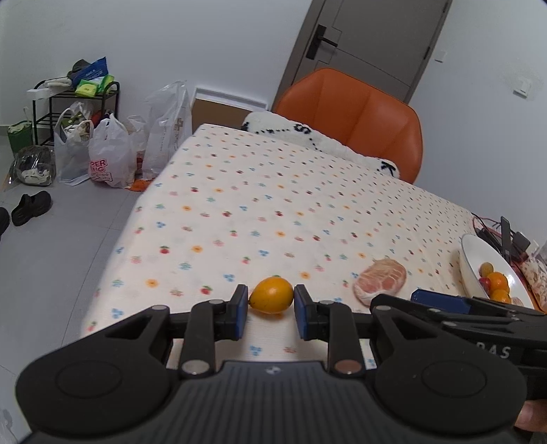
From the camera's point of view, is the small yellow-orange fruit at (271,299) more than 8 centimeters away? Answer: yes
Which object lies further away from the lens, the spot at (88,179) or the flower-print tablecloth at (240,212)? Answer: spot at (88,179)
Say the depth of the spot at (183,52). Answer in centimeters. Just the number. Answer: 126
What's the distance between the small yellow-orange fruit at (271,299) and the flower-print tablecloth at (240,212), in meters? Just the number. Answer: 0.12
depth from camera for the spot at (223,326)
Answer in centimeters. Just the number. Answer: 10
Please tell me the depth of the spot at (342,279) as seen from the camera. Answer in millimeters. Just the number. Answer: 225
